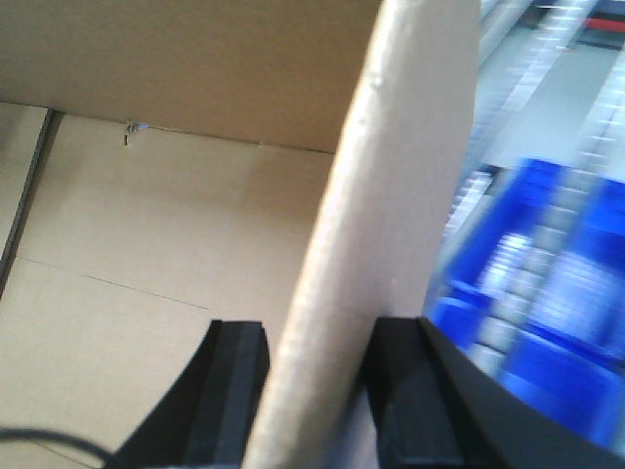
The spot at 310,443 has a depth from the camera of 0.08 m.
The spot at 183,188 appears at a camera distance of 0.36 m.
Between the spot at 425,149 and the spot at 146,42, the nearer to the camera turns out to be the spot at 425,149.
In camera coordinates, the spot at 391,19 has a depth of 0.09 m.
The spot at 78,57 appears at a camera distance of 0.29 m.
The distance between the lens and the spot at 202,156 is 0.37 m.
